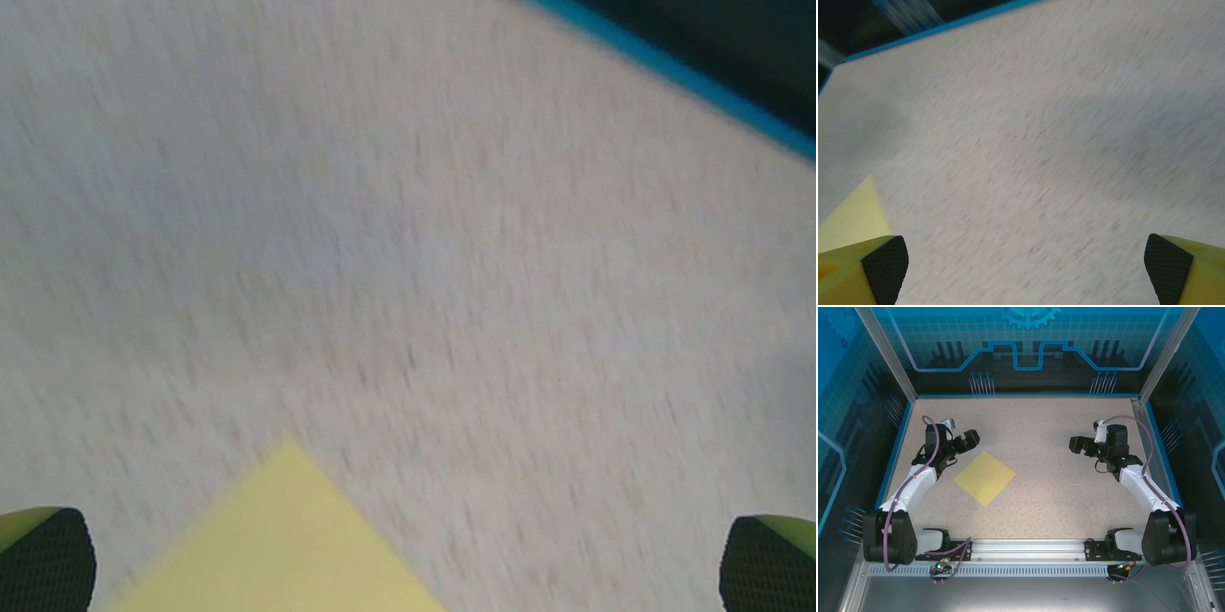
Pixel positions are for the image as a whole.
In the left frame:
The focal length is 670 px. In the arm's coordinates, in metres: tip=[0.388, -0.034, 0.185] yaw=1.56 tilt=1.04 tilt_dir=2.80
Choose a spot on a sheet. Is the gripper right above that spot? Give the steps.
Sheet: pixel (297, 609)
Spot straight below the gripper: (172, 598)
Gap right in the picture ≈ 0.046 m
Gap up in the picture ≈ -0.002 m
Picture right, in the arm's axes = (cos(yaw), sin(yaw)) = (cos(1.56), sin(1.56)) = (0.011, 1.000)
Picture up, in the arm's axes = (-sin(yaw), cos(yaw)) = (-1.000, 0.011)
Move = gap right · picture right + gap up · picture up = 0.046 · (0.011, 1.000) + (-0.002) · (-1.000, 0.011) = (0.003, 0.046) m
Target = tip + move = (0.388, -0.034) + (0.003, 0.046) = (0.391, 0.012) m
Distance to move = √(0.003² + 0.046²) = 0.046 m
Lined up (within 0.02 m)? 0.046 ≥ 0.02, so no
